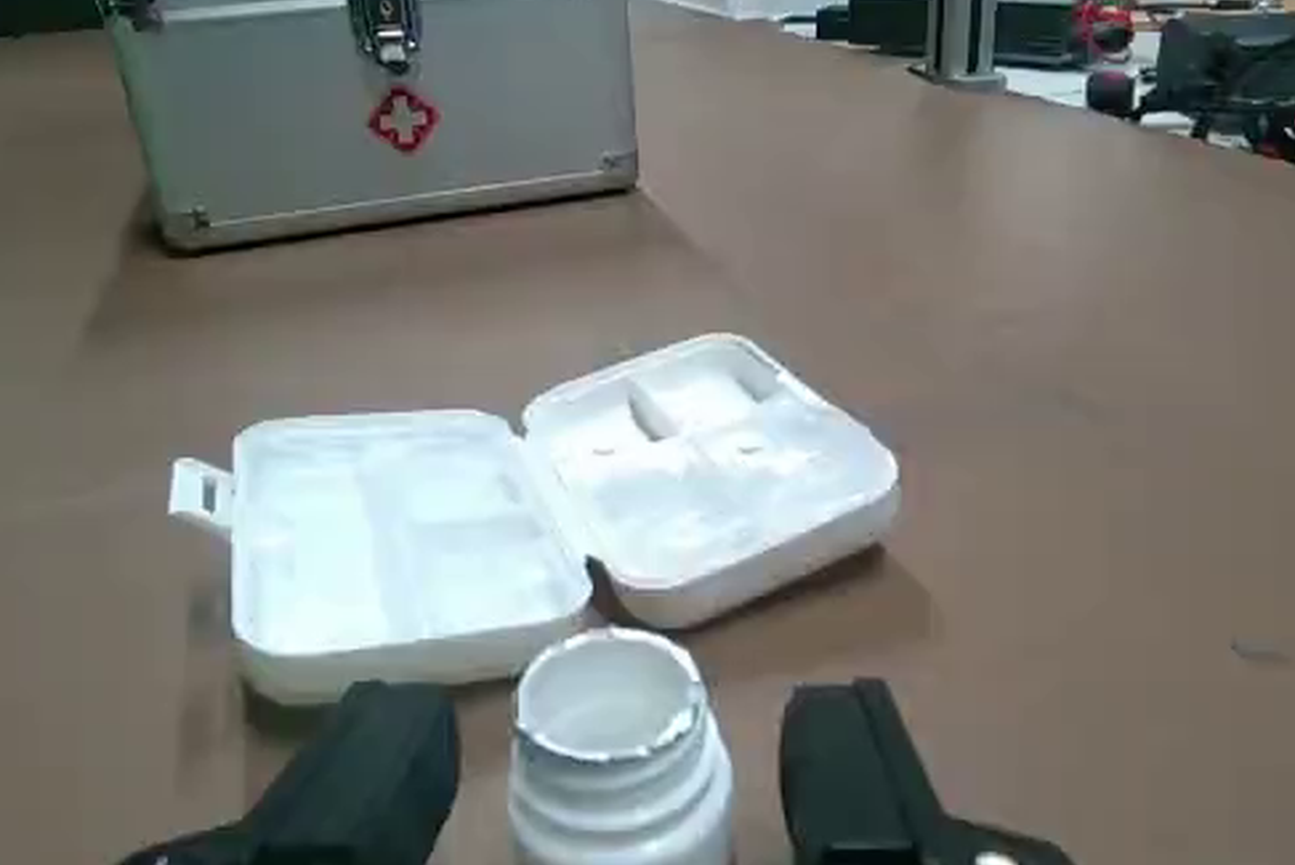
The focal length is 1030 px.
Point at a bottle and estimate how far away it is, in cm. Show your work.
Position in the image: (620, 767)
Edges: (514, 827), (727, 823)
Apparent size = sqrt((727 - 514)^2 + (827 - 823)^2) = 213 px
Physical size: about 2.9 cm
Depth = focal length * physical size / apparent size = 1030 * 2.9 / 213 = 14.0 cm
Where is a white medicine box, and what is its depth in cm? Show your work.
Position in the image: (416, 544)
Edges: (233, 579), (888, 451)
Apparent size = sqrt((888 - 233)^2 + (579 - 451)^2) = 667 px
Physical size: about 15.2 cm
Depth = focal length * physical size / apparent size = 1030 * 15.2 / 667 = 23.5 cm
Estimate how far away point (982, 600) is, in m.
0.243
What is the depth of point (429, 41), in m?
0.505
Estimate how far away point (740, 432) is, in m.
0.276
